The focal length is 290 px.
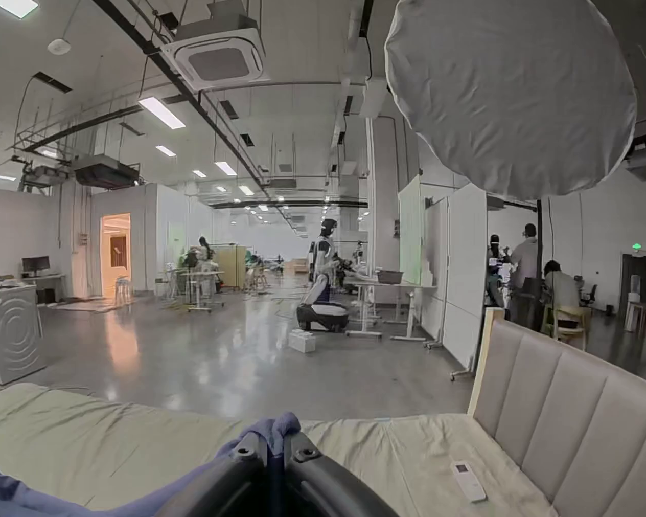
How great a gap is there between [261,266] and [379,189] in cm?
347.0

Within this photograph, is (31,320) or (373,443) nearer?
(373,443)

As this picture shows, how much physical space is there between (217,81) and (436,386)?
4.047 metres

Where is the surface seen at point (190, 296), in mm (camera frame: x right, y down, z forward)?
(-2817, 763, 5695)

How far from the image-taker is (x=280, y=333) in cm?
375.4

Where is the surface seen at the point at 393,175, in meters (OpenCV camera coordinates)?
(1.496, -1.760, 5.953)

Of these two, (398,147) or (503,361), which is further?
(398,147)

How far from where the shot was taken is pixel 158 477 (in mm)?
475

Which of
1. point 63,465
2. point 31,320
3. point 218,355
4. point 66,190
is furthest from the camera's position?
point 66,190

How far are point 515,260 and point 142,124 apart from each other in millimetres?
8394

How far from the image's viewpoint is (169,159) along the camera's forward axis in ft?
23.126

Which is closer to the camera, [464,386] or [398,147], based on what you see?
[464,386]

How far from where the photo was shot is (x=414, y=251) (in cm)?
385.2

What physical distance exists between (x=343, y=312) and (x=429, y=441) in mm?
3201

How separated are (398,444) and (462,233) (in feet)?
8.338

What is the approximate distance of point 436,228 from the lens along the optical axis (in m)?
3.647

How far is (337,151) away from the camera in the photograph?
7664 mm

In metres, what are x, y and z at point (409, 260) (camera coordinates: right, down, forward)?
(1.202, -0.005, 3.954)

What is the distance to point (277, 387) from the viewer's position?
6.803 feet

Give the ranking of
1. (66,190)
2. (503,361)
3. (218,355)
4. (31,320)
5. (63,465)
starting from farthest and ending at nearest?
(66,190) → (218,355) → (31,320) → (503,361) → (63,465)

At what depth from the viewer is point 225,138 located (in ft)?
18.532

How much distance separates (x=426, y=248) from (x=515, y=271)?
1402 millimetres

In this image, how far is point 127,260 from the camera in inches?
248.82
